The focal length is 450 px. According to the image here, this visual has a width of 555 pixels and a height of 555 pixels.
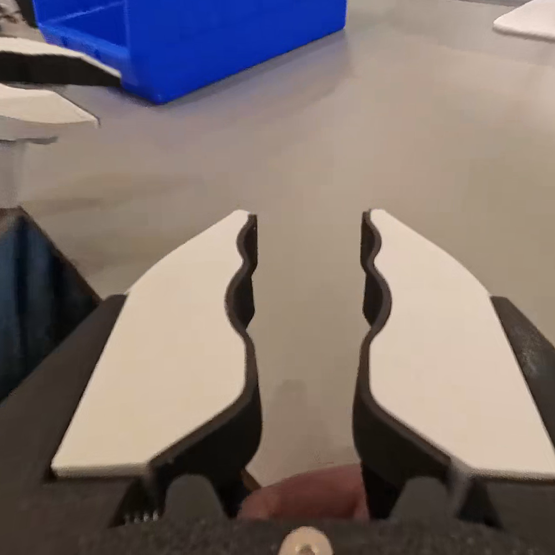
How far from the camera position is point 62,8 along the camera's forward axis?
1.620ft

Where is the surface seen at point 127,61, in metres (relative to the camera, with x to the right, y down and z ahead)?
(-0.125, -0.185, 0.378)

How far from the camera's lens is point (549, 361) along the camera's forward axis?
0.076 metres

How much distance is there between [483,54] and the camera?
414 millimetres

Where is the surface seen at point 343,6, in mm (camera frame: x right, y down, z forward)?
(79, -320, 499)

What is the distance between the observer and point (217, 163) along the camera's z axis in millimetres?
327

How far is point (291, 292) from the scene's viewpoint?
0.743 feet

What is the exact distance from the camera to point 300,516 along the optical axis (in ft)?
0.492

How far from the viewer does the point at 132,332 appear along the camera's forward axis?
0.087 metres

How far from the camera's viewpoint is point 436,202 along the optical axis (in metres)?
0.260

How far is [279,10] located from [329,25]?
0.088 m

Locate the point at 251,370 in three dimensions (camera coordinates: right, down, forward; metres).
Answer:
(-0.004, 0.016, 0.078)

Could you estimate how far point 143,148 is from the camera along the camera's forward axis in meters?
0.360
